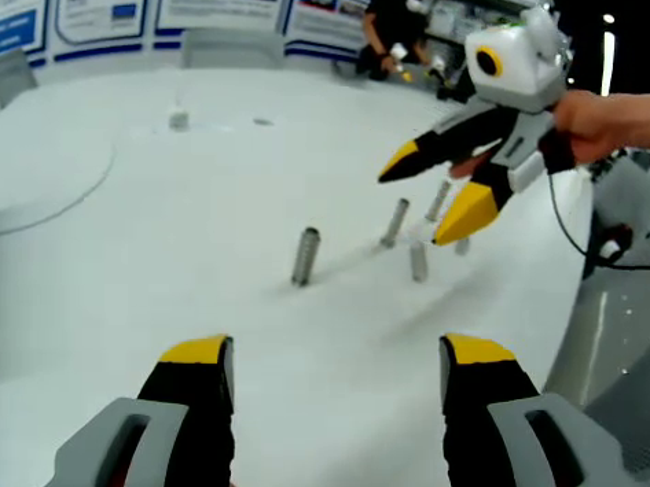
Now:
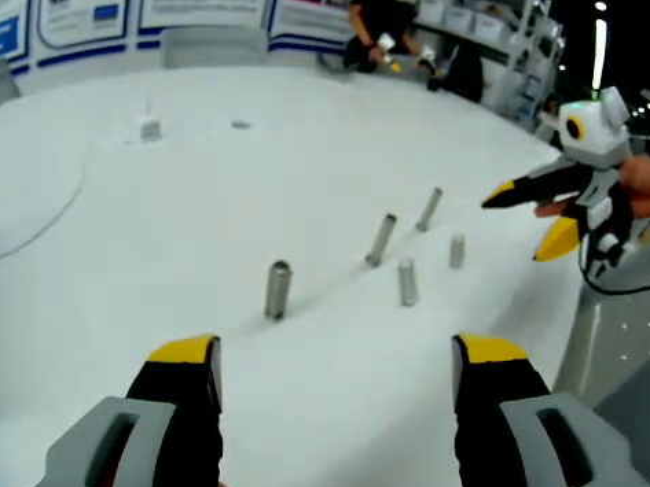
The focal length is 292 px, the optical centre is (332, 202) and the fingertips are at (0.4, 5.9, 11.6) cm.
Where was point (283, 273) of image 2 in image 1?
[312, 238]
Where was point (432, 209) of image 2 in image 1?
[441, 199]
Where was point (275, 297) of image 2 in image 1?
[303, 262]
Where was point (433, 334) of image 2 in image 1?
[442, 311]
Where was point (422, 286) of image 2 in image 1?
[432, 265]
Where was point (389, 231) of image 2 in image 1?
[402, 215]
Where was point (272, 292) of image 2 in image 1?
[301, 258]
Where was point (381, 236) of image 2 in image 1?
[395, 220]
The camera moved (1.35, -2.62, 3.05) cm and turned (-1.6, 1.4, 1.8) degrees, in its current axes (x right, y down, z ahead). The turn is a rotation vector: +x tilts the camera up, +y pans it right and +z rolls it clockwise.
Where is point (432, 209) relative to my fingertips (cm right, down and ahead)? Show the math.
In image 1: (441, 199)
Lens distortion: small
Without the rotation = (441, 199) rotated by (1.6, -1.4, -1.8) degrees = (433, 188)
Shift in y = 188 - 209 = -21 px
Pixels from centre = 188 - 202 = -14 px
Depth = (focal length * move down - pixels from centre * move ahead) / shift = (292 * (-2.62) - (-14) * 3.05) / (-21) = (-765.04 - (-42.7)) / (-21) = -722.34 / (-21) = 34.4 cm
Right of the camera ≈ 12.3 cm
Down from the camera ≈ 0.8 cm
From the fingertips = (right, down, depth) - fingertips = (12.3, 0.8, 34.4) - (0.4, 5.9, 11.6) = (11.9, -5.1, 22.8) cm
Would the fingertips close on that exact spot? no
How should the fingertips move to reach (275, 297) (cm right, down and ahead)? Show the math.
In image 1: (303, 262)
Lens distortion: too large to triangulate
Estimated depth ≈ 20.0 cm
Right of the camera ≈ -4.1 cm
Down from the camera ≈ 6.8 cm
From the fingertips = (right, down, depth) - fingertips = (-4.1, 6.8, 20.0) - (0.4, 5.9, 11.6) = (-4.5, 0.9, 8.4) cm
Would the fingertips close on that exact spot? no
